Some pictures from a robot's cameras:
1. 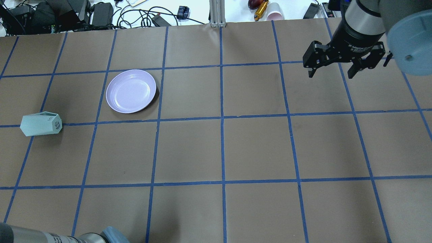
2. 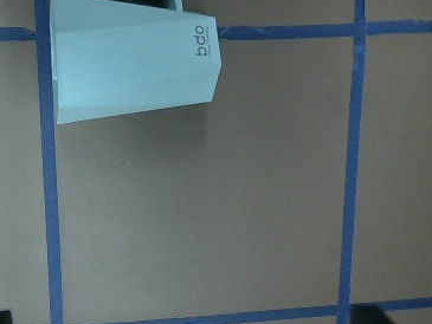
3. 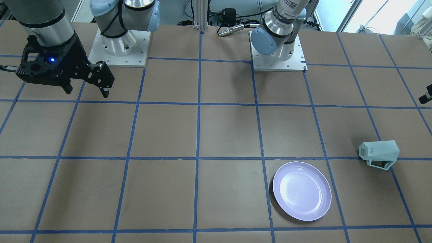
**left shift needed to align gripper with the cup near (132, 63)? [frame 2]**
yes

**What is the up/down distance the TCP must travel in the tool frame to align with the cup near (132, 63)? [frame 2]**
up by 0.073 m

